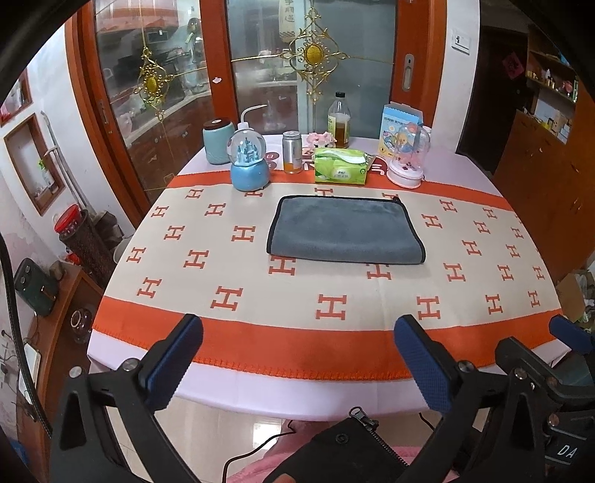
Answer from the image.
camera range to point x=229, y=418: 79 cm
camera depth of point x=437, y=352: 7 cm
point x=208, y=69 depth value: 61 cm
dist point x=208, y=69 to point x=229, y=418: 145 cm
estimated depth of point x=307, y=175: 61 cm
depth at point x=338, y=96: 59 cm
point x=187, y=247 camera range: 45 cm
